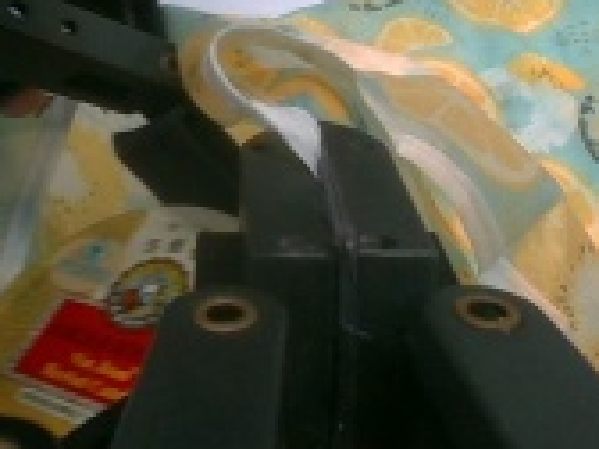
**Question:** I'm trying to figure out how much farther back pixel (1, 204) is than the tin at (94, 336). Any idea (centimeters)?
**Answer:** 2.6 cm

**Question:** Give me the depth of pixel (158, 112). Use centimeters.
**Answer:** 15.8 cm

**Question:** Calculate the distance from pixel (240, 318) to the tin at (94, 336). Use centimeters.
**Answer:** 7.5 cm

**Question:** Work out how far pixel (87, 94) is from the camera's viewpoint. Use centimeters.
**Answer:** 14.3 cm

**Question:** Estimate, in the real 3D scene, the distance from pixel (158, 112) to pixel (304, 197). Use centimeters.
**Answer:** 5.4 cm

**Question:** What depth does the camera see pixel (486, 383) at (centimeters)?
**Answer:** 8.0 cm

